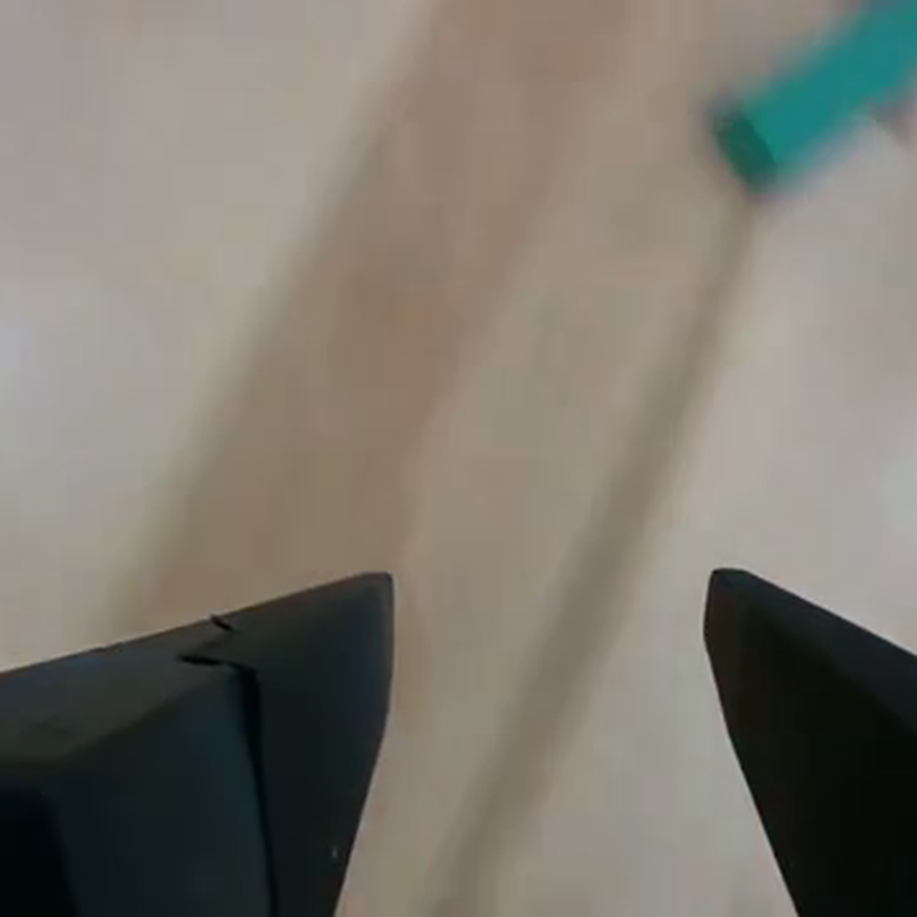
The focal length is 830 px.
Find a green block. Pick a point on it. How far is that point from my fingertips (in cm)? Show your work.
Where the fingertips would meet: at (553, 611), depth ~ 11.0 cm
Green block: at (826, 92), depth ~ 22.2 cm
Ahead = object depth - fingertip depth = 22.2 - 11.0 = 11.2 cm
Right of the fingertips ~ 8.5 cm
Down from the fingertips ~ -12.1 cm
Total distance = sqrt(ahead**2 + right**2 + down**2) = sqrt(11.2**2 + 8.5**2 + (-12.1)**2) = 18.5 cm
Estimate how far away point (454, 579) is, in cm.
19.4
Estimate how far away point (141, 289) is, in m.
0.173
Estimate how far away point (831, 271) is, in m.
0.233
